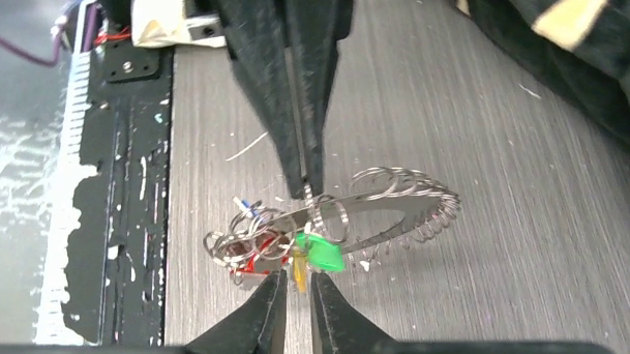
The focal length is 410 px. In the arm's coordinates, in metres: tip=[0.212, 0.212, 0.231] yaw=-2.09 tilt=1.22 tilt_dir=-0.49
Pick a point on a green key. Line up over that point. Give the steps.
Green key: at (320, 251)
Going straight down, the gripper lands at: (323, 337)
Offset right in the picture ~ 0.006 m
Offset up in the picture ~ 0.023 m
Picture right, in the arm's axes = (cos(yaw), sin(yaw)) = (cos(-2.09), sin(-2.09)) = (-0.496, -0.868)
Picture up, in the arm's axes = (-sin(yaw), cos(yaw)) = (0.868, -0.496)
Move = offset right * picture right + offset up * picture up = 0.006 * (-0.496, -0.868) + 0.023 * (0.868, -0.496) = (0.017, -0.017) m
New position = tip + move = (0.212, 0.212) + (0.017, -0.017) = (0.229, 0.195) m
Distance to move = sqrt(0.017**2 + (-0.017)**2) = 0.024 m
Lined up before moving (within 0.02 m)? 0.024 >= 0.02, so no
